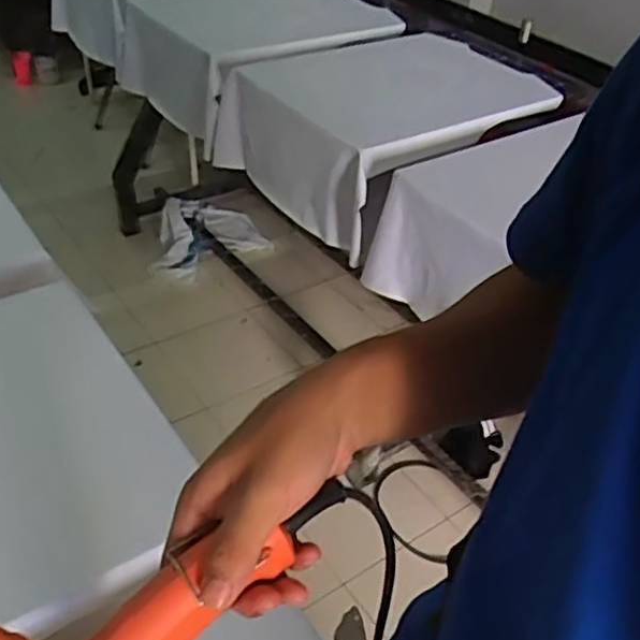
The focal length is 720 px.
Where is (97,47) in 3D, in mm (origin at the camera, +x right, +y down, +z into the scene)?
(-646, -790, 2124)

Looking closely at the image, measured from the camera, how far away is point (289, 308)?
2281mm

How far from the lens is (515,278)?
0.48 metres

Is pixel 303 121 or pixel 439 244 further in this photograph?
pixel 303 121

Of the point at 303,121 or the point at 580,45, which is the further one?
the point at 580,45

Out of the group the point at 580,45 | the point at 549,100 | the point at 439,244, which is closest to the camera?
the point at 439,244

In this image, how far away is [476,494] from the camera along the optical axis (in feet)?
5.36

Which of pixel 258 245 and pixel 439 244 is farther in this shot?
pixel 258 245

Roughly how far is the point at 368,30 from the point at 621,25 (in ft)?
1.98

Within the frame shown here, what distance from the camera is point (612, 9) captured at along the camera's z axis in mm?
1686

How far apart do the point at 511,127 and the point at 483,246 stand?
0.28 meters

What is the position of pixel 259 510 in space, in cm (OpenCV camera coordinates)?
(-2.9, 9.2, 34.3)

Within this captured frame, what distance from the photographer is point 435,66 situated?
5.504 feet

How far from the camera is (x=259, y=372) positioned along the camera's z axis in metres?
2.19

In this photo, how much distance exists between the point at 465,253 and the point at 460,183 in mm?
119

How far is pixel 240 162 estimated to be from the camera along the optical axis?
1617mm

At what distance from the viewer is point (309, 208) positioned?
1.42 meters

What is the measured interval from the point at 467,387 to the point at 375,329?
78.25 inches

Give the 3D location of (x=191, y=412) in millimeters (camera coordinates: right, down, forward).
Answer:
(-358, 260, 2009)

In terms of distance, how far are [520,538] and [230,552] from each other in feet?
0.45

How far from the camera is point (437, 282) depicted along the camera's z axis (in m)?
1.23

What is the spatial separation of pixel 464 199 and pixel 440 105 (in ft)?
1.62

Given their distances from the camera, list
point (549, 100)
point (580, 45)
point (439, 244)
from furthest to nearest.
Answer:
point (580, 45) → point (549, 100) → point (439, 244)
